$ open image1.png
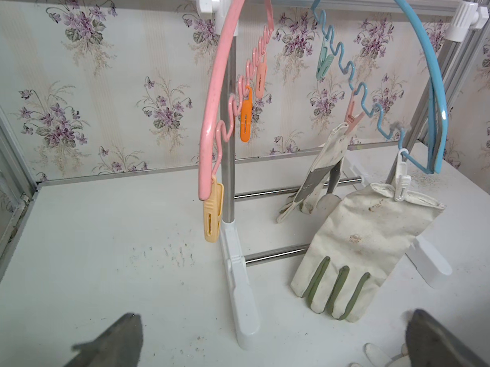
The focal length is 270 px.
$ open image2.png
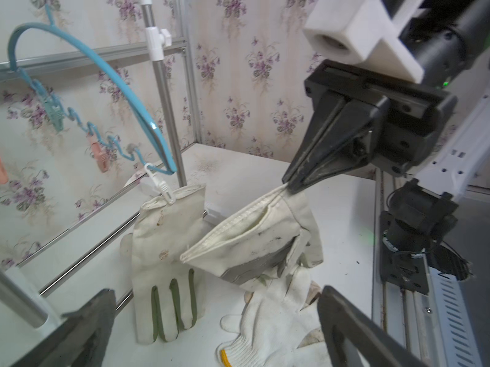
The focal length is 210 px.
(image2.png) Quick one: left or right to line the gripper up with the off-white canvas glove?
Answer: left
